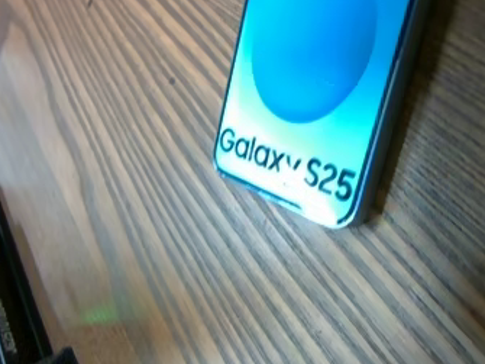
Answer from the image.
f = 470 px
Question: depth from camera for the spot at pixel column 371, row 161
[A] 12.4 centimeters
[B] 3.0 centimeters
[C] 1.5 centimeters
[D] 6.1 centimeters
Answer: [A]

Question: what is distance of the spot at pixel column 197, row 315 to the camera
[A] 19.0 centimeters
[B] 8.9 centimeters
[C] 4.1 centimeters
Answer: [A]

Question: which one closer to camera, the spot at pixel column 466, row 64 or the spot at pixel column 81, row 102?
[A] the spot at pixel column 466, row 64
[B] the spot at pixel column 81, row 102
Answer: [A]

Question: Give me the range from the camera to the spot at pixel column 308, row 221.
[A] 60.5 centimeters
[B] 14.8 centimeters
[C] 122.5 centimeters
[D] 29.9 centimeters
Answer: [B]

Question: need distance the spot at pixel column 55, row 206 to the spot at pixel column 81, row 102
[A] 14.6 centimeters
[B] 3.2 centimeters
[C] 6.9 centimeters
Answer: [C]

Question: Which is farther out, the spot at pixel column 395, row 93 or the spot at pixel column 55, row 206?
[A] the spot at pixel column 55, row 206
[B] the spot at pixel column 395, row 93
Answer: [A]

